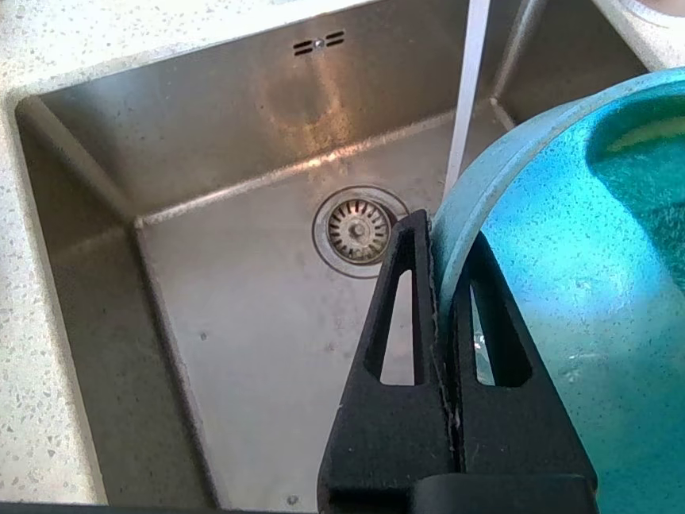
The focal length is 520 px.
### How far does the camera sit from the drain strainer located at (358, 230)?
24.3 inches

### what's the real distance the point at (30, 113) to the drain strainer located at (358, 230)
13.3 inches

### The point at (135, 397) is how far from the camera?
15.9 inches

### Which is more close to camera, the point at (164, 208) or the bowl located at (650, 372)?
the bowl located at (650, 372)

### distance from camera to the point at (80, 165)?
19.3 inches

